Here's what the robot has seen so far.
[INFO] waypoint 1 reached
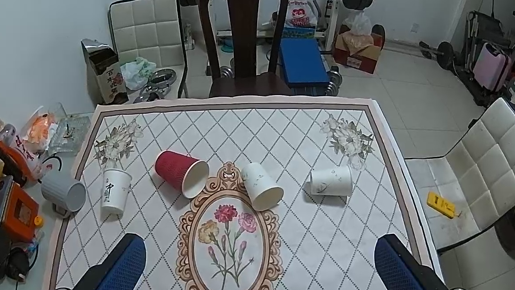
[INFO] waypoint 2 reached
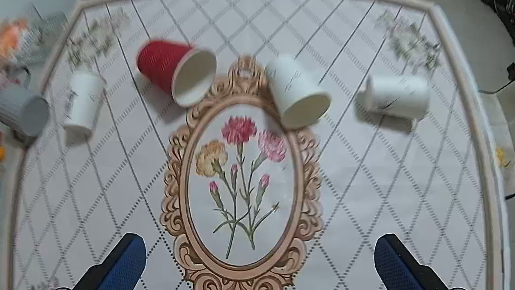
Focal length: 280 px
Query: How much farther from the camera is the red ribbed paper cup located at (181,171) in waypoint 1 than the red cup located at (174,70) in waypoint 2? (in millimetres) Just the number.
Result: 229
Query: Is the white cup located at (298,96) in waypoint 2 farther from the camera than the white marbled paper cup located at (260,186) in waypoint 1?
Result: No
